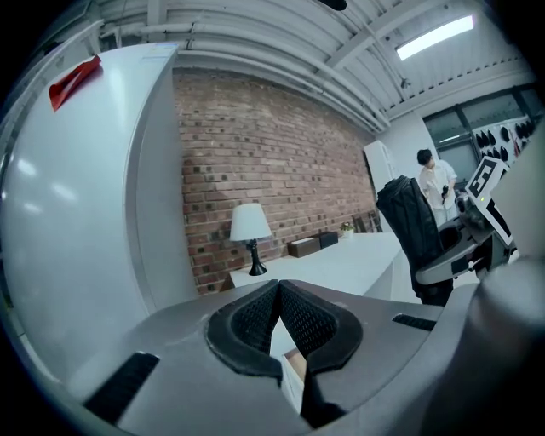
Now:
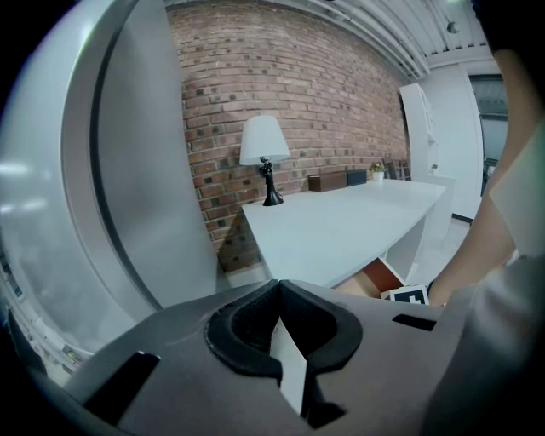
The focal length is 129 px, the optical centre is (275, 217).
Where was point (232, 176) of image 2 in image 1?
[222, 247]
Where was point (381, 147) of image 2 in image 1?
[350, 205]
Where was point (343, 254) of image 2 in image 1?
hidden
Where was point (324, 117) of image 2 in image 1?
[299, 190]
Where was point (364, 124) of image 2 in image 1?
[333, 190]
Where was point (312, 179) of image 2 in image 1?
[291, 245]
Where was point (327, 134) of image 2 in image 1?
[302, 205]
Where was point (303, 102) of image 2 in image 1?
[282, 180]
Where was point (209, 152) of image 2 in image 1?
[203, 226]
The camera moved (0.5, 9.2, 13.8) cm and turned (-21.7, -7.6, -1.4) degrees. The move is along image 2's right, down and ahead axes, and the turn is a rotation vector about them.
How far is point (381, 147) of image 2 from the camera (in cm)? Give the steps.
Match in image 1: (350, 205)
Lens distortion: too large to triangulate
Depth by eye ~ 91.1 cm
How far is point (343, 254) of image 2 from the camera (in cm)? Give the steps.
Match in image 1: hidden, so can't triangulate
Depth by eye ~ 19.5 cm
